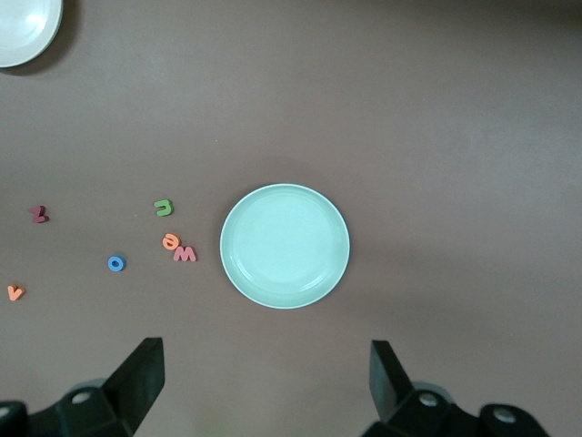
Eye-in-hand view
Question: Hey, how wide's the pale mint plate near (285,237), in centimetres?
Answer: 19.9 cm.

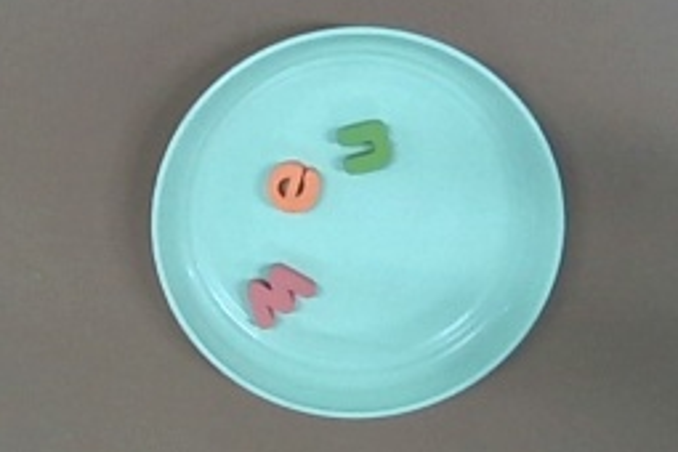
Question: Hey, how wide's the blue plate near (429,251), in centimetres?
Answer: 19.8 cm.

